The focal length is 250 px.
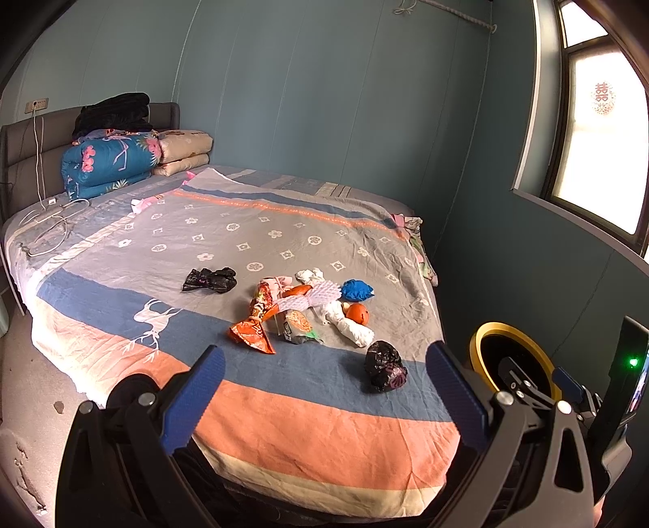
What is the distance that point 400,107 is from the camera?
1.435 meters

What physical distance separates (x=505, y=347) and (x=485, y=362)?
0.065 m

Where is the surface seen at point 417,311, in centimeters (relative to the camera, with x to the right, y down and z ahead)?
(22.8, 8.6, 57.7)

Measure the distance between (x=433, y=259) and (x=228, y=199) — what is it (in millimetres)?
1580

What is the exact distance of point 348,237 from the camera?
844mm

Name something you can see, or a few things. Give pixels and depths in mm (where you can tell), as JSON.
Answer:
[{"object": "orange fruit", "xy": [358, 313], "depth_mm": 499}, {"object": "white charging cable", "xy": [66, 232]}, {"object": "window", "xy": [600, 142]}, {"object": "blue wad", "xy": [355, 290], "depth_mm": 577}, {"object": "crumpled black bag", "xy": [385, 366], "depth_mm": 367}, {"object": "striped bedspread", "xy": [284, 410], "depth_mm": 312}]

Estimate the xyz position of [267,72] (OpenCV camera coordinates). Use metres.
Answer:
(-0.459, -1.646, 1.475)

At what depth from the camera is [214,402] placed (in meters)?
0.294

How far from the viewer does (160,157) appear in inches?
49.19

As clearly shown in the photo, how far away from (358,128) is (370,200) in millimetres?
578

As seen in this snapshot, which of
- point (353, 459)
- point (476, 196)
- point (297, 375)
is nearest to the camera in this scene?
point (353, 459)

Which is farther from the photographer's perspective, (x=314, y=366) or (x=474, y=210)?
(x=474, y=210)

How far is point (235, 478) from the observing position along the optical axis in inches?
8.54

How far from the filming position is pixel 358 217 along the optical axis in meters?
1.001

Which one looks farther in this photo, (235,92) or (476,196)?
(235,92)

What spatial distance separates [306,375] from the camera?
1.241 feet

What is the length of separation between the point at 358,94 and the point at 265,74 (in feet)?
2.608

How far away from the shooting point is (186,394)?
0.252ft
